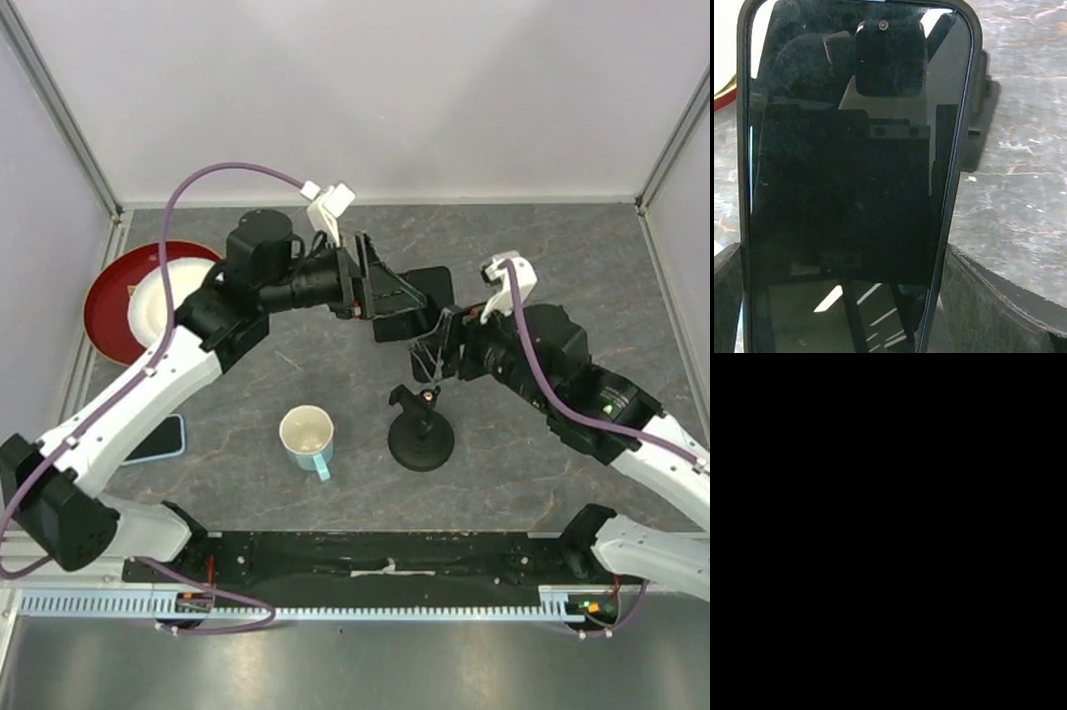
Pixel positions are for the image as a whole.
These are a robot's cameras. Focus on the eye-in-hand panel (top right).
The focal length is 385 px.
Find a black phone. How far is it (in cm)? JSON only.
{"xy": [850, 160], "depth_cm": 12.7}
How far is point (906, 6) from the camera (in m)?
0.11
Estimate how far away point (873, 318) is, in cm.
14.7
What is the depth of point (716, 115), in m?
0.58
